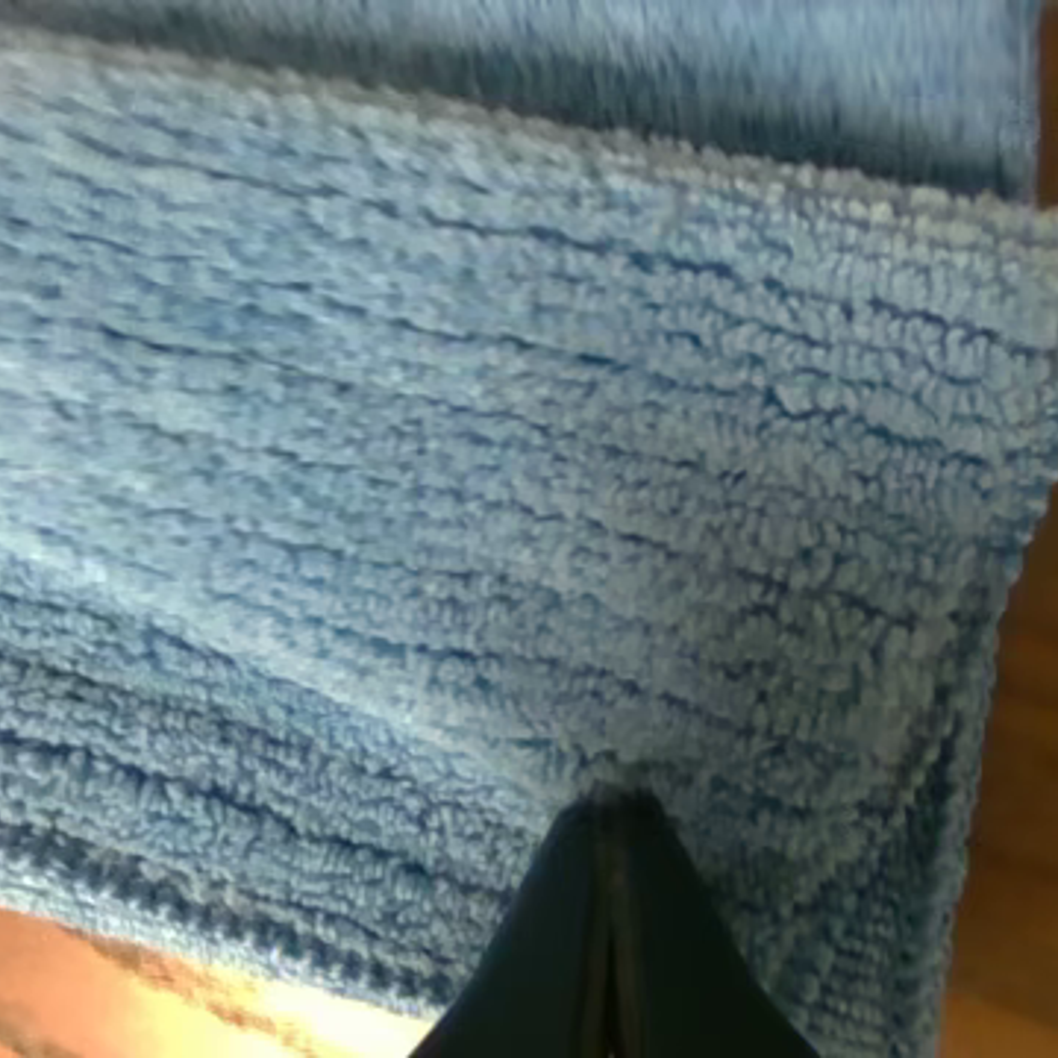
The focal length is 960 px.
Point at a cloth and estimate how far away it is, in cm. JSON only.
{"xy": [342, 465], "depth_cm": 10.6}
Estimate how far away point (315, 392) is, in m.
0.11
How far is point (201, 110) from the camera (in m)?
0.10
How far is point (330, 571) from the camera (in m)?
0.11
